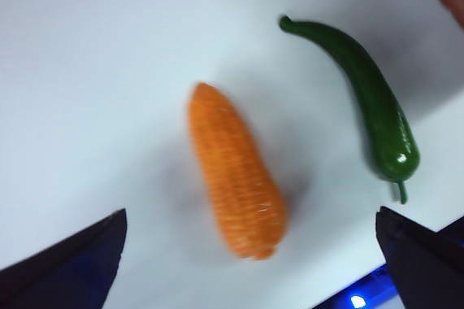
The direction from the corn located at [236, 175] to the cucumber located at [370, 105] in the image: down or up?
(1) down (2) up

2

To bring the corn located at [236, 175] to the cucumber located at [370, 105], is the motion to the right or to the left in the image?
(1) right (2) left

1

